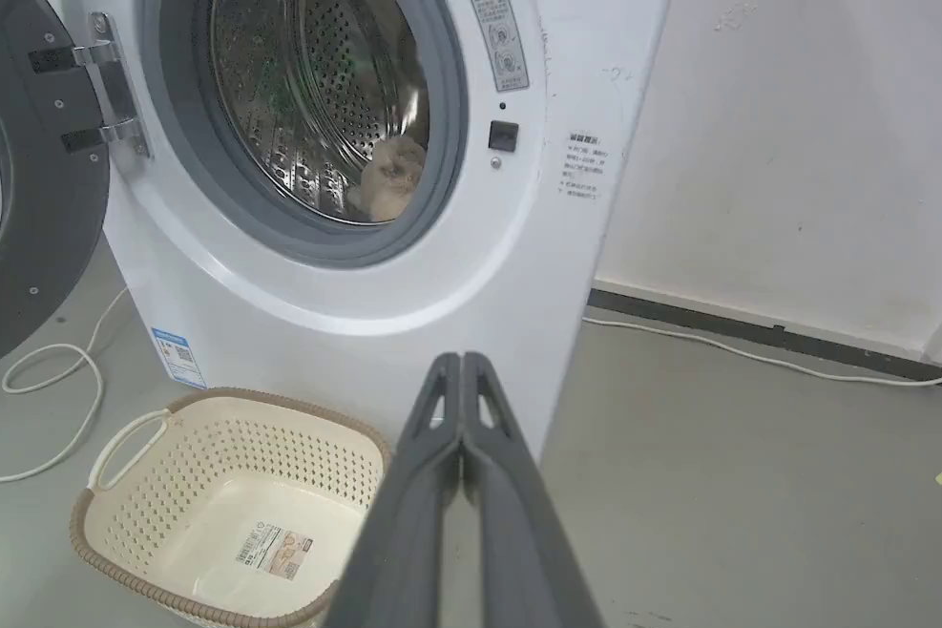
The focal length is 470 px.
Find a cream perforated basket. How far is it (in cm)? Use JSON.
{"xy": [217, 526], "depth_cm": 60.8}
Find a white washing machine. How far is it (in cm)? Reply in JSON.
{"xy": [348, 156], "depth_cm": 81.5}
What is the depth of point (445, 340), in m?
0.50
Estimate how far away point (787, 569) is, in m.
0.60
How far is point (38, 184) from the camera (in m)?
0.44
